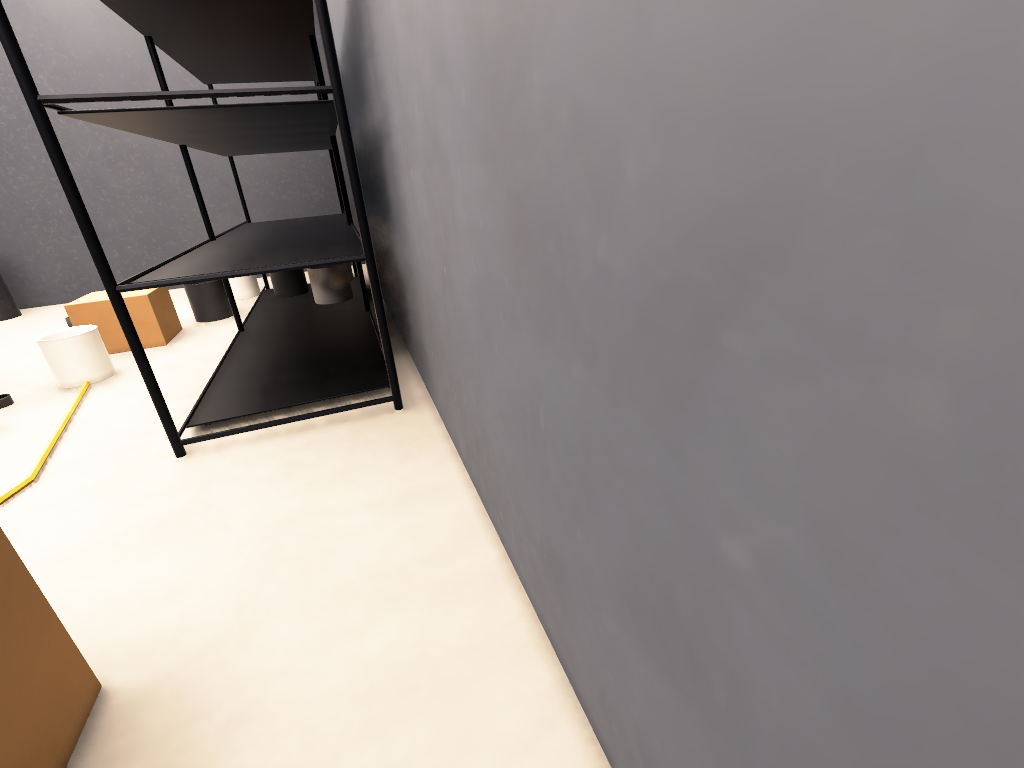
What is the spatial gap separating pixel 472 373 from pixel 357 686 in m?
0.809

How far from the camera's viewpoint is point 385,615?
1283 millimetres

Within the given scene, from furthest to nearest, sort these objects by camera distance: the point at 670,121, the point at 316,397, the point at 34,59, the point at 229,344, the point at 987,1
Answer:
the point at 34,59 → the point at 229,344 → the point at 316,397 → the point at 670,121 → the point at 987,1

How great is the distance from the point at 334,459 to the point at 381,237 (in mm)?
1900

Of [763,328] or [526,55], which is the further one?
[526,55]

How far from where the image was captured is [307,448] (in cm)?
212.4

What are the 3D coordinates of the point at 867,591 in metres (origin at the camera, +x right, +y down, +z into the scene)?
(0.236, 0.138, 0.323)

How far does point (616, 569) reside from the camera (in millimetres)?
708

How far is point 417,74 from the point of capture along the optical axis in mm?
1277

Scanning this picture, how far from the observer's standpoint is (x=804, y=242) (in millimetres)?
315

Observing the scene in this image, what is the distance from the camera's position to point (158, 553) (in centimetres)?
157.6

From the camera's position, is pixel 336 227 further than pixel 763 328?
Yes

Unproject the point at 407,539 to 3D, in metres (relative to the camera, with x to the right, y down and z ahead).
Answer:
(-0.331, 0.493, 1.544)

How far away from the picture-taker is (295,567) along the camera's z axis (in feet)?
4.823

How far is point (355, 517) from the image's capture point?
166.5cm

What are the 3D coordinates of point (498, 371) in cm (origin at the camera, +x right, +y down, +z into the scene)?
(-3.1, -2.9, 111.4)

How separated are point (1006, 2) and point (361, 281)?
4.024m

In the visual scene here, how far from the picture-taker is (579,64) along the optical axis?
1.723 ft

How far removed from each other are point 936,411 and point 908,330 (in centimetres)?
4.6

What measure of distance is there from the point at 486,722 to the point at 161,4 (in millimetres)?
3522

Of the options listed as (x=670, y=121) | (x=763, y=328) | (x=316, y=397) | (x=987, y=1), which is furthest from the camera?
(x=316, y=397)

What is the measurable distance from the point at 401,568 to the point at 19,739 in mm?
799

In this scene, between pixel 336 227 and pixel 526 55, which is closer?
pixel 526 55
